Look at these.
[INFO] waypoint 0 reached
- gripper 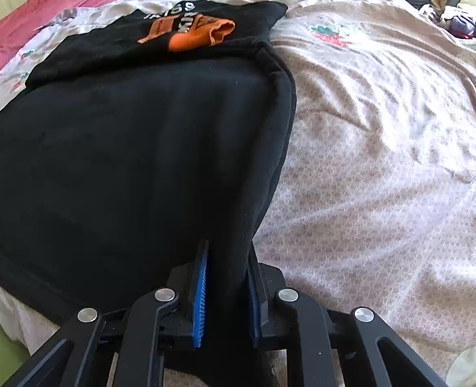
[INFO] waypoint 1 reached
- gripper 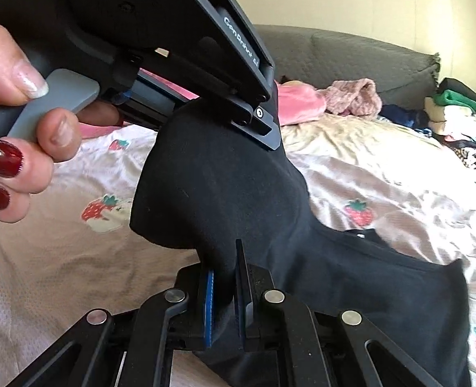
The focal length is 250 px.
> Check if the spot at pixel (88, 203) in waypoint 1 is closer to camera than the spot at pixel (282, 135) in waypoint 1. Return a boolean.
True
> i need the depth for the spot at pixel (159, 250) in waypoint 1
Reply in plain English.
Looking through the camera, the spot at pixel (159, 250) in waypoint 1 is about 27.5 cm away.
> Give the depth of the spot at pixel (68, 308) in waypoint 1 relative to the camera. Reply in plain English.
Looking through the camera, the spot at pixel (68, 308) in waypoint 1 is about 18.0 cm away.
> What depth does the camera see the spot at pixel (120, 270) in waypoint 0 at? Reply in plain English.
The spot at pixel (120, 270) in waypoint 0 has a depth from the camera of 12.5 cm.
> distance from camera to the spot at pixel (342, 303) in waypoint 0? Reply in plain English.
The spot at pixel (342, 303) in waypoint 0 lies at roughly 10.4 cm from the camera.
